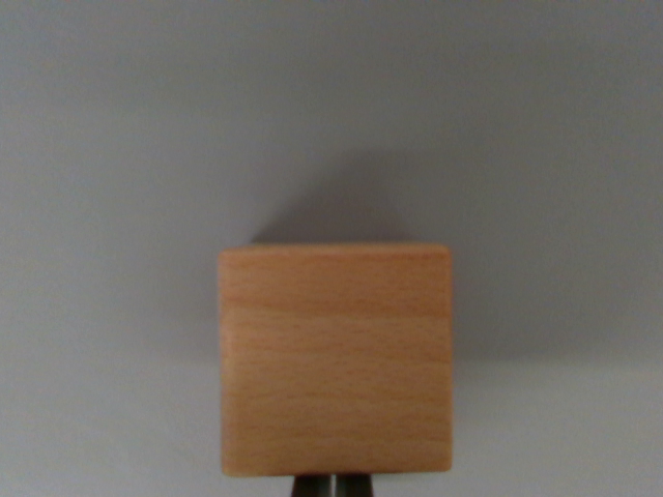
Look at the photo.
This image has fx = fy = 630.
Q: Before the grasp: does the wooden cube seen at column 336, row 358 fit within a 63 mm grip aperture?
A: yep
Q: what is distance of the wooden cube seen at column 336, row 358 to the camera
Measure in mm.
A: 118
